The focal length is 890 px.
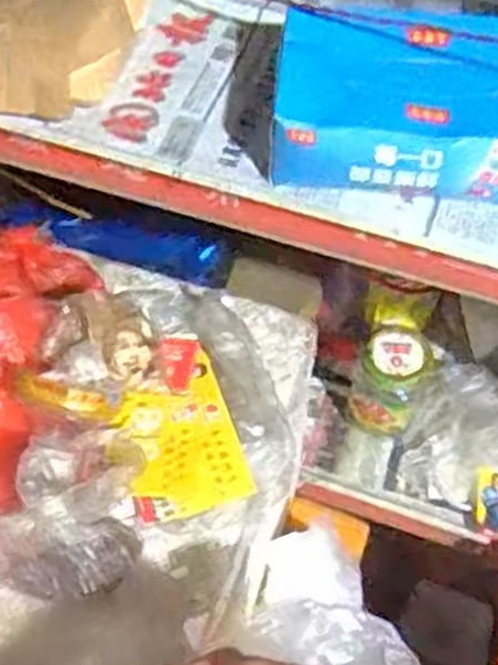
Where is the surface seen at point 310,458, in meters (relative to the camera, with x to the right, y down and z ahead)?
(0.060, 0.123, 0.865)

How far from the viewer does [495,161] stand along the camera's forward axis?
54.2cm

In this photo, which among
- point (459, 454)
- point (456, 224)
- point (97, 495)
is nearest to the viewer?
point (97, 495)

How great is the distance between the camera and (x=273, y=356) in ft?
1.941

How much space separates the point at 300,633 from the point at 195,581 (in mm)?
110

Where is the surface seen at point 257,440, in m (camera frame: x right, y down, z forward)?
(0.005, 0.066, 0.539)

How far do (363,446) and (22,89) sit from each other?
18.45 inches

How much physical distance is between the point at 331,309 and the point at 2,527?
537mm

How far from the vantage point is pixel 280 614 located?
41.0 cm

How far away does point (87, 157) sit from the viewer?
60.4cm

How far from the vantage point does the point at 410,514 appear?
32.36 inches

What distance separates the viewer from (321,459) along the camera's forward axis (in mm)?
867

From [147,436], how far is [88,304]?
0.295 ft

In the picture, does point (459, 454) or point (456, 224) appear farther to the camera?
point (459, 454)

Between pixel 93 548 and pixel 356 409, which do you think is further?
pixel 356 409

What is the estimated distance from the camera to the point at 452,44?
592 mm

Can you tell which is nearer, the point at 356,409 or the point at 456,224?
the point at 456,224

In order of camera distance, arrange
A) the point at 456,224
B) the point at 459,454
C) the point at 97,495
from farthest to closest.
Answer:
1. the point at 459,454
2. the point at 456,224
3. the point at 97,495

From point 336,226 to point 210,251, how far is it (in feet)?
0.840

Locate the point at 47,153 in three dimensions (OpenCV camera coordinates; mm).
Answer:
(-137, -121, 603)

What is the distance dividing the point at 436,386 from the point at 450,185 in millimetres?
370

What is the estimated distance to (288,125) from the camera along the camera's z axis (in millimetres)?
549

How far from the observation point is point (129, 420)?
543 millimetres
